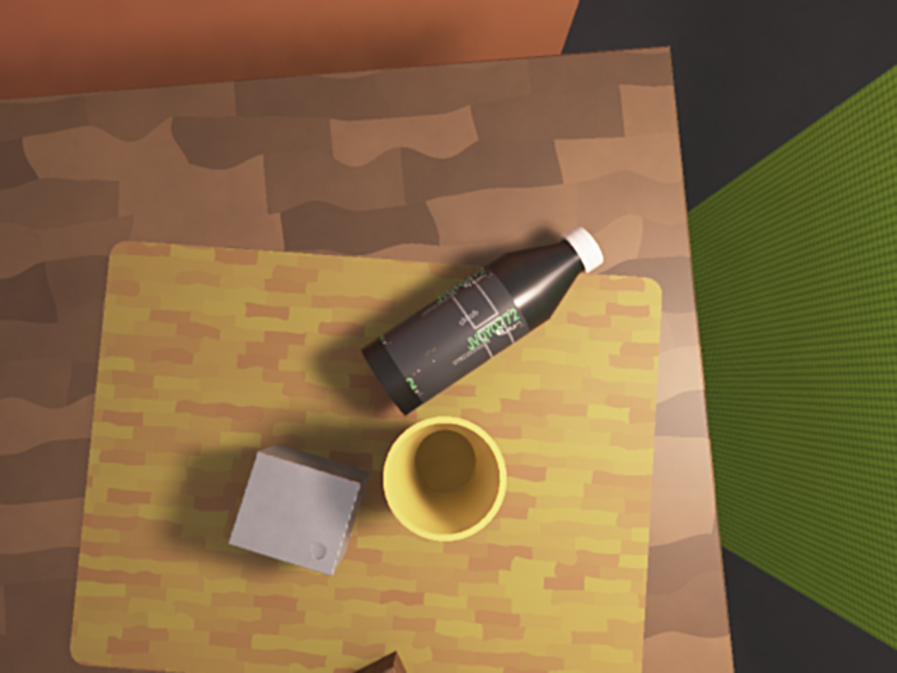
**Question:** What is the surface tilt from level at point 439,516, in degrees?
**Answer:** 84 degrees

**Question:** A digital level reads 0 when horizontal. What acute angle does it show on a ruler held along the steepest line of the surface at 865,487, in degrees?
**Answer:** 90 degrees

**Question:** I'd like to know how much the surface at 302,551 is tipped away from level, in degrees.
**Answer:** 0 degrees

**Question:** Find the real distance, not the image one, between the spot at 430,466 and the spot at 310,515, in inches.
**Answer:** 4 in

